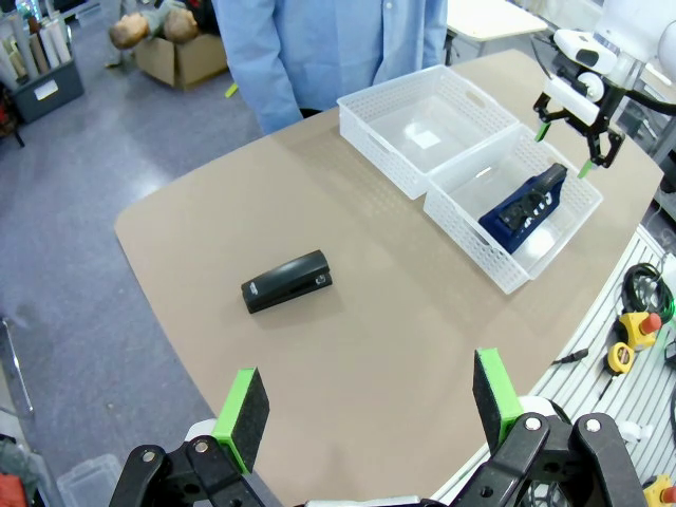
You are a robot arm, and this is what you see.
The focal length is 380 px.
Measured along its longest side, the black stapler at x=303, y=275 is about eleven centimetres.
